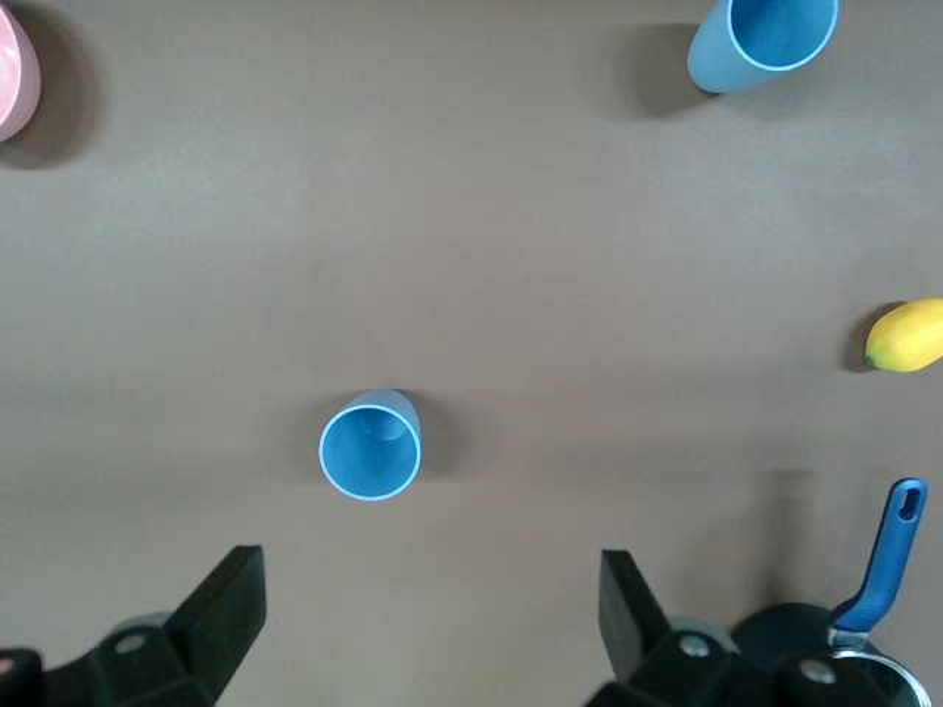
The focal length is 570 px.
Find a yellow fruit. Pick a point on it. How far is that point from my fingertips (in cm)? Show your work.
Where the fingertips would meet: at (437, 563), depth ≈ 16.4 cm
Yellow fruit: at (905, 339), depth ≈ 50.1 cm
Forward = object depth - fingertip depth = 50.1 - 16.4 = 33.7 cm
Right of the fingertips ≈ 39.2 cm
Down from the fingertips ≈ -7.4 cm
Distance = √(forward² + right² + down²) = √(33.7² + 39.2² + (-7.4)²) = 52.2 cm
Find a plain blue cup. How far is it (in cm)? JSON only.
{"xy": [372, 442], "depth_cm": 53.1}
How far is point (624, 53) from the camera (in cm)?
49.5
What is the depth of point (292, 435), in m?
0.551
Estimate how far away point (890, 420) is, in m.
0.564
